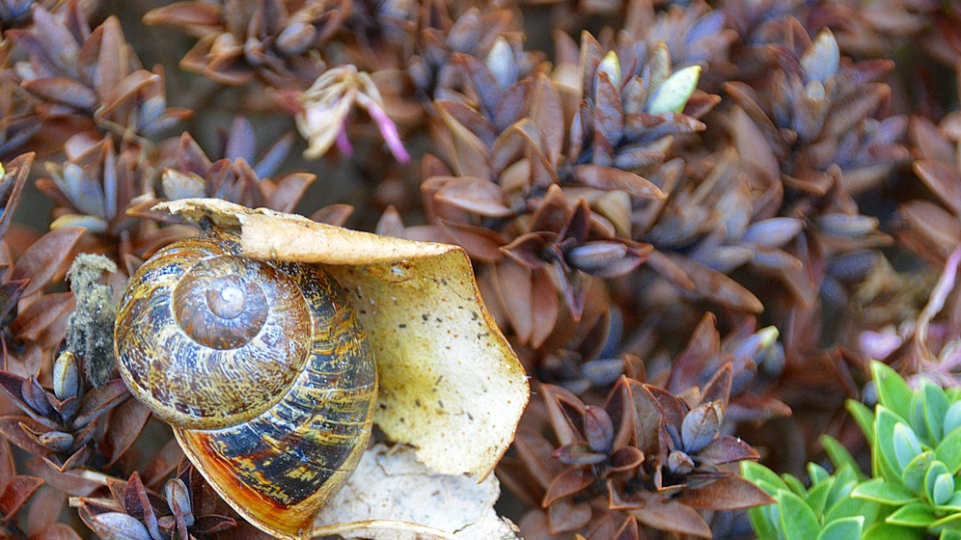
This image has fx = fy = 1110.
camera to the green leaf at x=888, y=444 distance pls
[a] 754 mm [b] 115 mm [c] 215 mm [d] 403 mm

b

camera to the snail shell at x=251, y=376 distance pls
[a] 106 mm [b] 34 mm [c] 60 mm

a

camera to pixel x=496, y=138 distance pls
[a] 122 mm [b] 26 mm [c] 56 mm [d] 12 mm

a

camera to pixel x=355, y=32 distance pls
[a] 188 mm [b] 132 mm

b

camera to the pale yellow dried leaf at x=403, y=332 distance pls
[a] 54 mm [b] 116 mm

b

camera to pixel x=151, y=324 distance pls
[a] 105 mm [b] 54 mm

a

